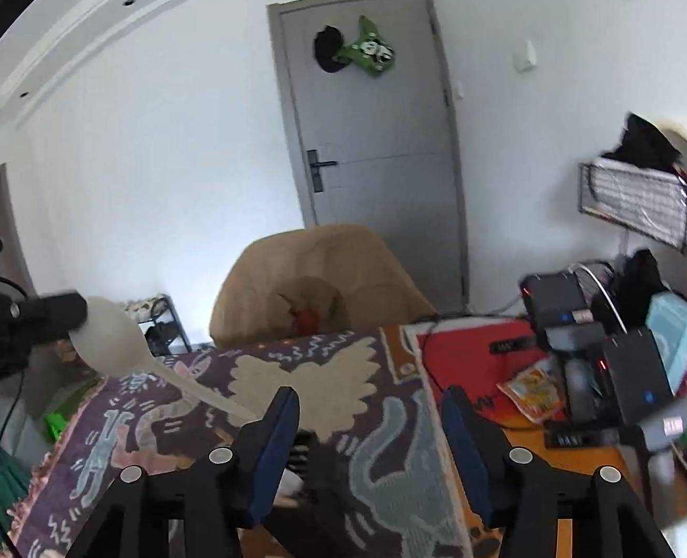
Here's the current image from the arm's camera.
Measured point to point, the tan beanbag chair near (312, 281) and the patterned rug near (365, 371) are 329 millimetres apart.
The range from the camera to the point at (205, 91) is 1474 millimetres.
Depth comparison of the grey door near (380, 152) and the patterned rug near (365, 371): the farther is the grey door.
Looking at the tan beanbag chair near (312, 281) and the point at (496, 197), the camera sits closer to the tan beanbag chair near (312, 281).
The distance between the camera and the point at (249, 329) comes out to 776 millimetres.
